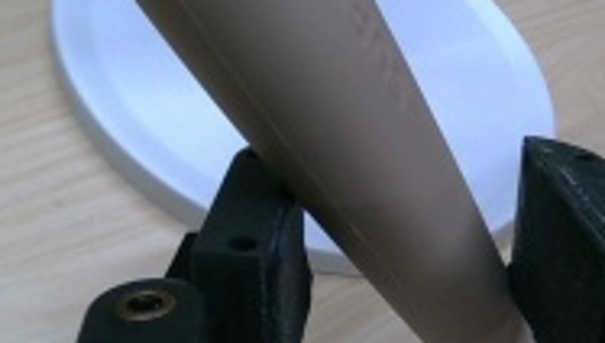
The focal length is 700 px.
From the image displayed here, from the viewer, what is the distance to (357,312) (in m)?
0.226

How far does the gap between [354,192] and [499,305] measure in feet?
0.129

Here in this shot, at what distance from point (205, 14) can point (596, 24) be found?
36.6 cm

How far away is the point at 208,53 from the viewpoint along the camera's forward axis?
0.078 meters

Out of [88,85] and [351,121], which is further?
[88,85]

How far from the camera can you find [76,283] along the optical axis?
0.681 ft

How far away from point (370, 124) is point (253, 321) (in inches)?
1.06

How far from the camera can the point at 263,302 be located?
0.080m

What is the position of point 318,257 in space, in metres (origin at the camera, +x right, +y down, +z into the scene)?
(0.006, 0.028, 0.229)

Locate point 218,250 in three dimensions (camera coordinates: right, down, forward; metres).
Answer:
(-0.009, 0.009, 0.080)

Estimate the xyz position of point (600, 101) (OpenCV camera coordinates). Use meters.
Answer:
(0.149, -0.035, 0.340)

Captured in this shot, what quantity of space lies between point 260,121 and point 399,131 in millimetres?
17

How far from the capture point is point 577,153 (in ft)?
0.332

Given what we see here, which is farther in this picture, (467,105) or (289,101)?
(467,105)

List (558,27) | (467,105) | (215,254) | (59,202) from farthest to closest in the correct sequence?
1. (558,27)
2. (467,105)
3. (59,202)
4. (215,254)

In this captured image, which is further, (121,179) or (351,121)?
(121,179)

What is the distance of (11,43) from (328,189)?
202 millimetres

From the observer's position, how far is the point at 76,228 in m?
0.219

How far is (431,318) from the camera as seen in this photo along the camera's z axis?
4.21 inches

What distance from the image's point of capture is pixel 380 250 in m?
0.096

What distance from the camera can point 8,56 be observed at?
253 mm

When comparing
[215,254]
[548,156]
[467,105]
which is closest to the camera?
[215,254]

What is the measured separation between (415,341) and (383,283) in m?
0.133
